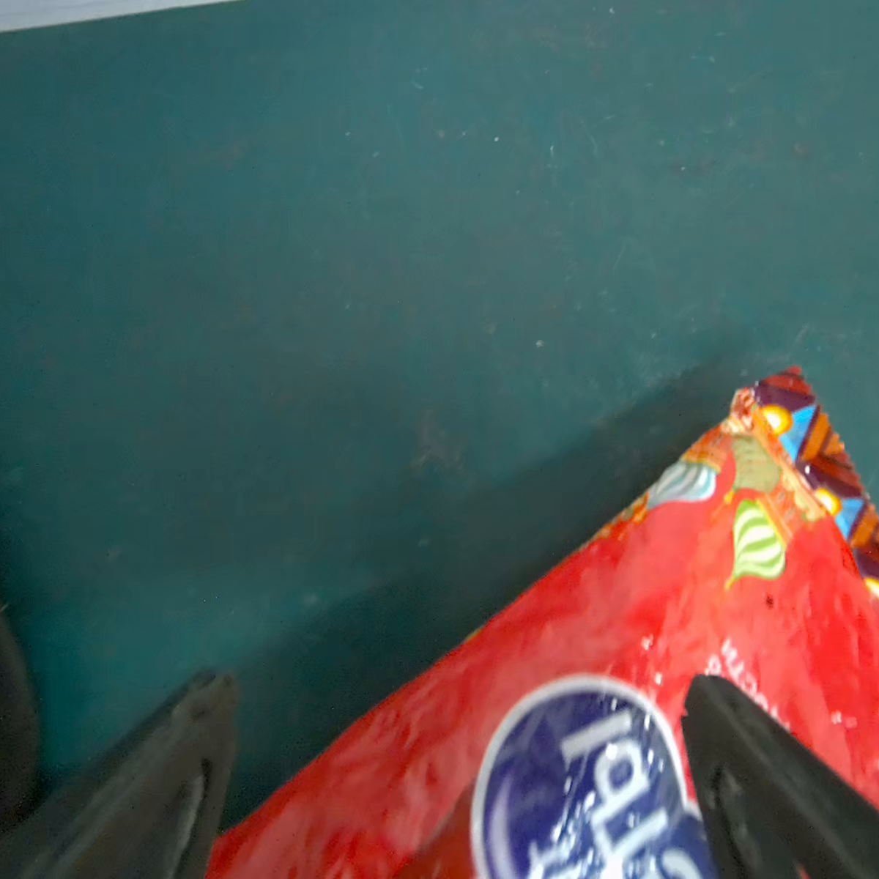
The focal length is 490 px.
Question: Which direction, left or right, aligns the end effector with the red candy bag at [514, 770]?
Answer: right

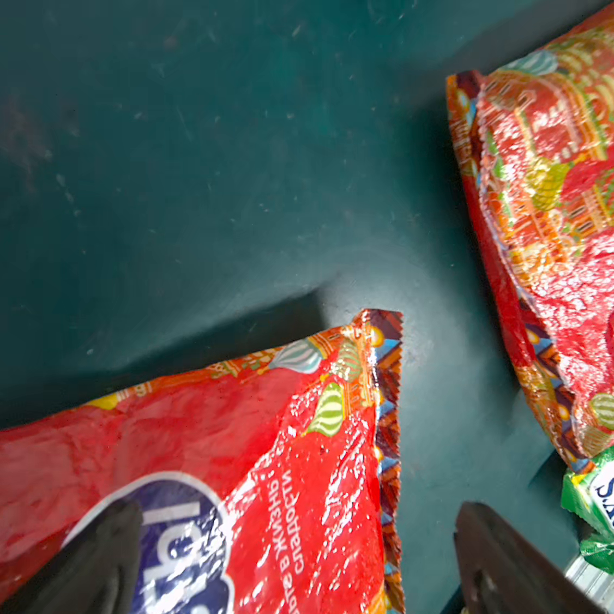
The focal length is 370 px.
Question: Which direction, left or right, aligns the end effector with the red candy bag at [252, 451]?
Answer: left

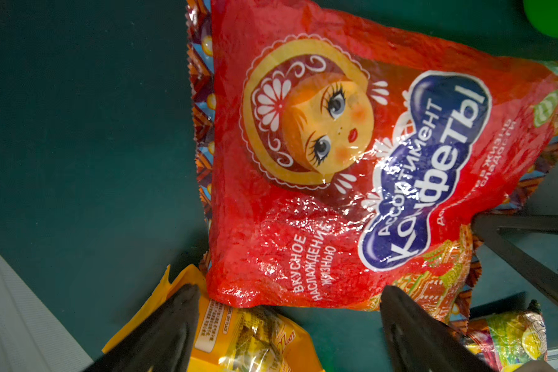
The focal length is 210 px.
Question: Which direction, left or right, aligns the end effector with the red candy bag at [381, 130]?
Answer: right

